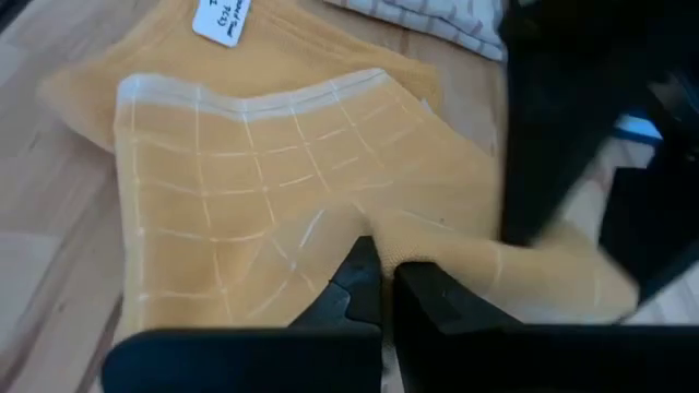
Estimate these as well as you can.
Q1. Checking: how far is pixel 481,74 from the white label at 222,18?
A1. 26.5 centimeters

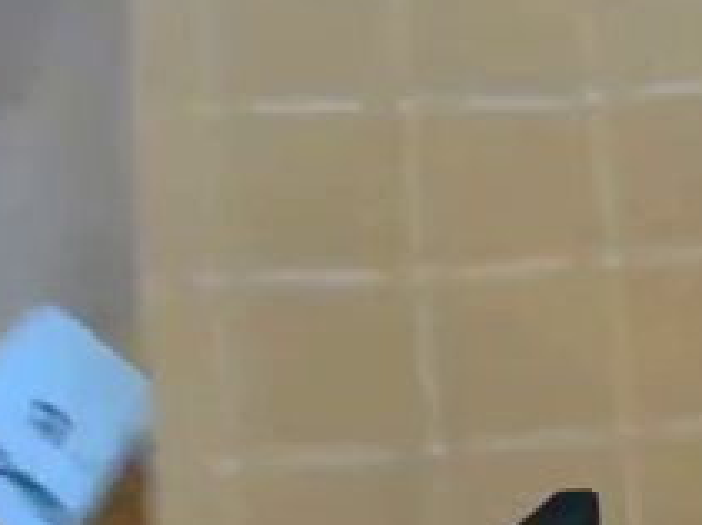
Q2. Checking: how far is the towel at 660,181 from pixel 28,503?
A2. 13.7 centimeters

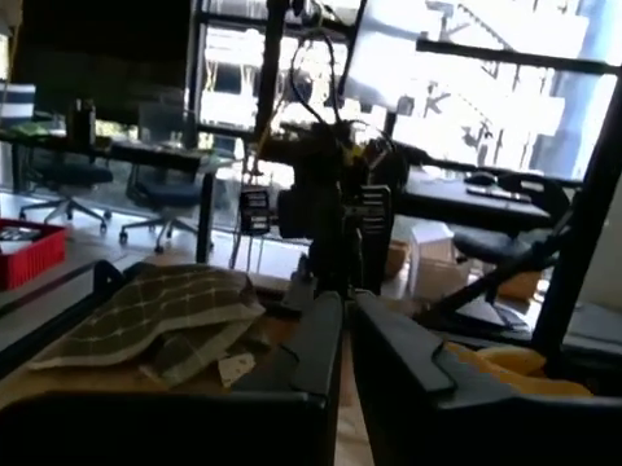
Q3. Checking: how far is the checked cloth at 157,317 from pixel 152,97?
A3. 266.6 centimeters

